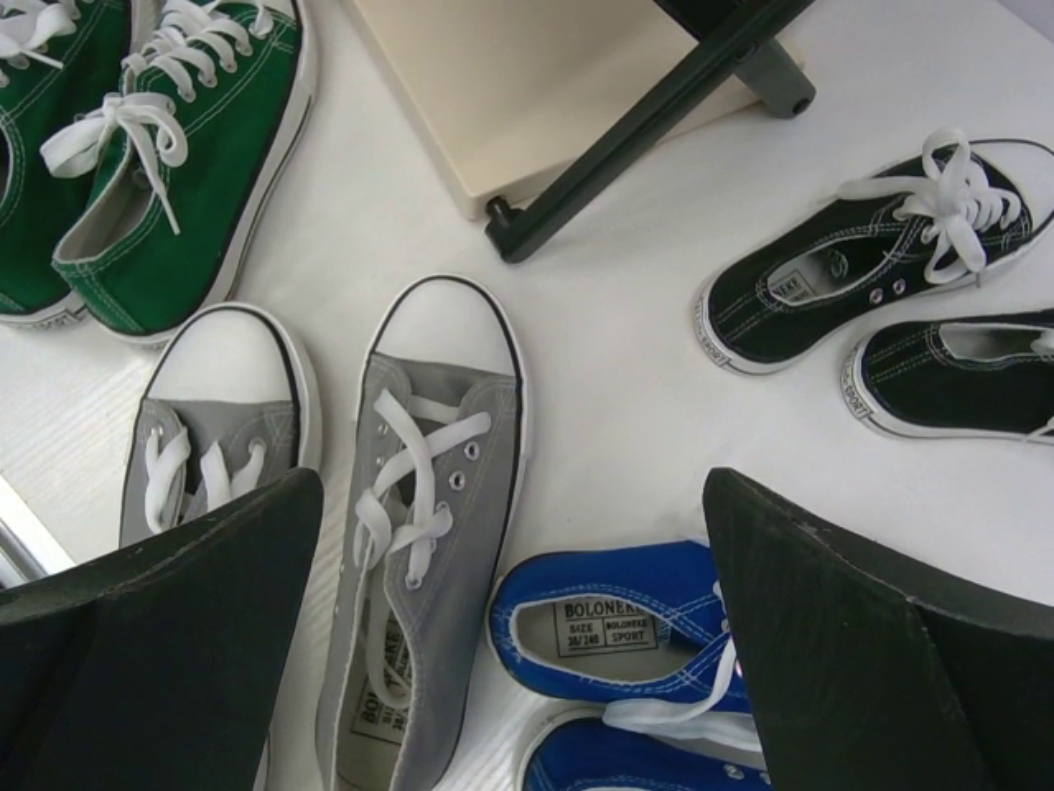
Would the white toe cap at pixel 445,320 make it through a 40 mm-wide passage? Answer yes or no.
Answer:
No
Find the depth of the green shoe at pixel 185,149.
Answer:
About 282 mm from the camera.
Give the depth of the white toe cap at pixel 445,320 relative to the camera.
Answer:
Looks like 320 mm.
